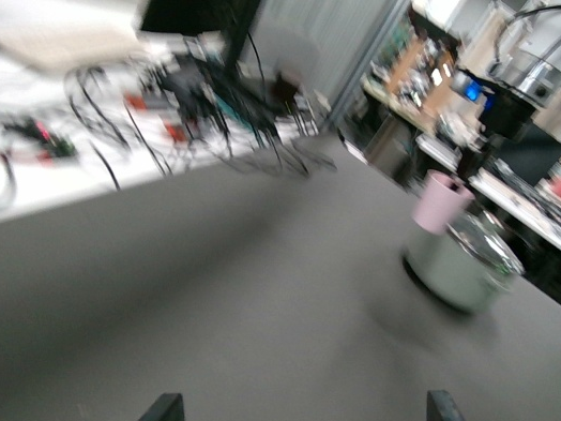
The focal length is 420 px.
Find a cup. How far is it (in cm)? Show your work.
Pixel: (441, 201)
Edge pixels: (420, 225), (456, 178)
Apparent size = √((456 - 420)² + (225 - 178)²) = 59 px
Real size ≈ 9.4 cm
Distance from the camera = focal length × real size / apparent size = 420 × 9.4 / 59 = 66.9 cm
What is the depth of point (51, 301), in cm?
43.9
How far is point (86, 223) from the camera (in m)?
0.55
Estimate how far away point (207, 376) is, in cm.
47.3
